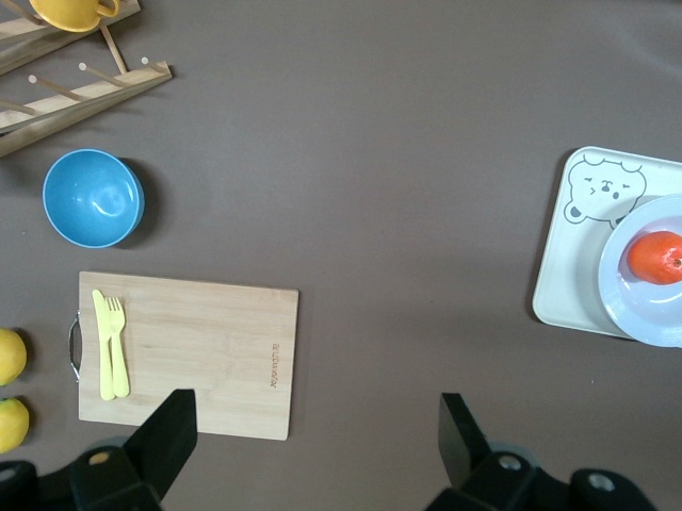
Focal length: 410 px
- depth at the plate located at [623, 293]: 61 centimetres
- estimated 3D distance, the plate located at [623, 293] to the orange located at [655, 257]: 9 centimetres
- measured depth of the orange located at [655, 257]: 55 centimetres
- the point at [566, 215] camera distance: 60 centimetres
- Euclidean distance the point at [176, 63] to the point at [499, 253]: 55 centimetres
